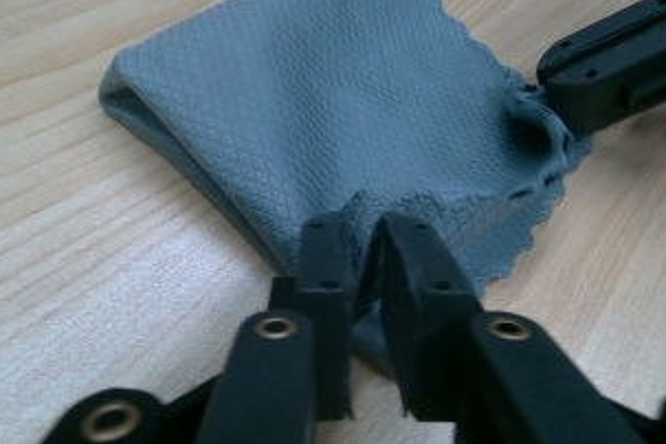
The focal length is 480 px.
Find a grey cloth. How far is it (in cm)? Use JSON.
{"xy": [322, 97], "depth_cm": 12.9}
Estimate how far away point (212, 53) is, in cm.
11.7
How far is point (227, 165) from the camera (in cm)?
10.5
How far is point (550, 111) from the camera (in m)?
0.141
